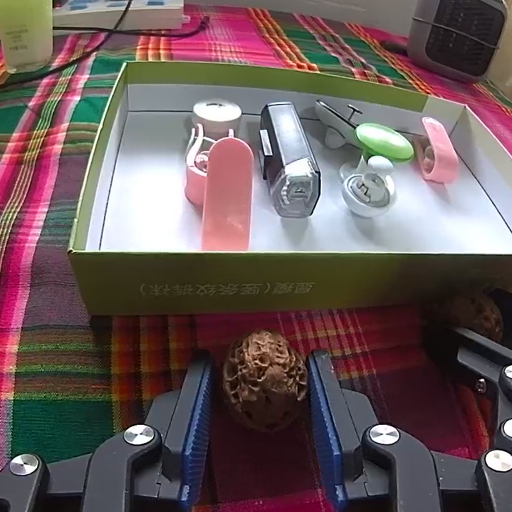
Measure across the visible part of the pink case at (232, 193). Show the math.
True span ≈ 1.8 cm
Edge pixels: (204, 192), (251, 195)
Span in the image = √((251 - 204)² + (195 - 192)²) = 47 px
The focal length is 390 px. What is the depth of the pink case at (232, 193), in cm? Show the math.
Depth = focal length · true span / span in the image = 390 · 1.8 / 47 = 14.9 cm
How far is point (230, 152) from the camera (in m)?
0.142
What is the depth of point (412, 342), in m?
0.148
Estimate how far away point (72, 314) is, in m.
0.131
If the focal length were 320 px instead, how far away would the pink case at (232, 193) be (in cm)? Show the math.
Depth = focal length · true span / span in the image = 320 · 1.8 / 47 = 12.3 cm
